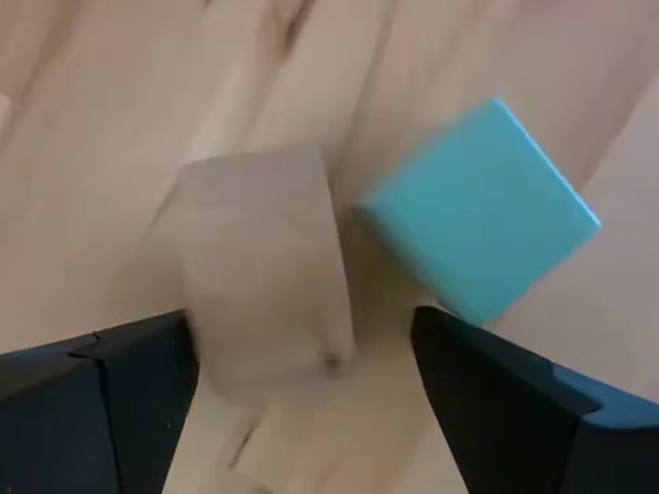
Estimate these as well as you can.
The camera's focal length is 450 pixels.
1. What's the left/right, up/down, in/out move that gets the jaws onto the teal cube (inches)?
1.1 in right; 1.4 in up; 0.9 in back.
